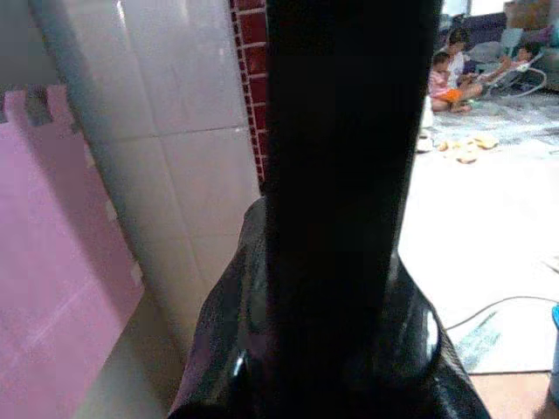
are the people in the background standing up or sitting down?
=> sitting down
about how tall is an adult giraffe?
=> an adult giraffe is usually around 4.5 to 5.5 metres tall.
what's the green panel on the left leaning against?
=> the panel on the left is pink, not green
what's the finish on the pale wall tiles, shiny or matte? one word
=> shiny
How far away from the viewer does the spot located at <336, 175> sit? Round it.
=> 2 inches or so.
